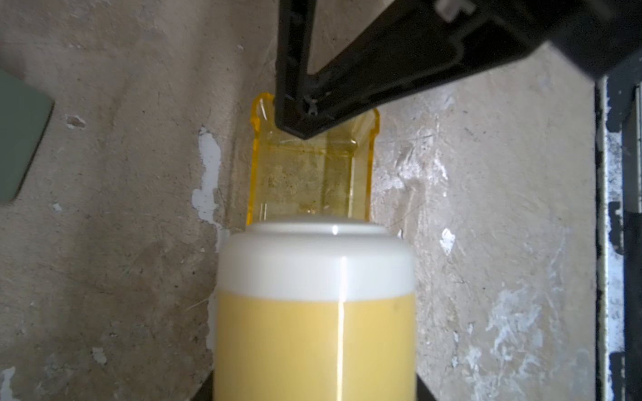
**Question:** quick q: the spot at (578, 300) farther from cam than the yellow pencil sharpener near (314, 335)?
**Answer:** Yep.

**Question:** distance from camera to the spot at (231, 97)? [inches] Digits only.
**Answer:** 5.8

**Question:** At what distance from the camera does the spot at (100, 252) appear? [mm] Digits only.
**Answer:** 136

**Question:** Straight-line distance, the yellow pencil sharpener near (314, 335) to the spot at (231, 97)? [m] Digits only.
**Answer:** 0.119

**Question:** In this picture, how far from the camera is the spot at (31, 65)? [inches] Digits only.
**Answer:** 5.7

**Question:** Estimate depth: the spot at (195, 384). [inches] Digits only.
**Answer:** 5.2

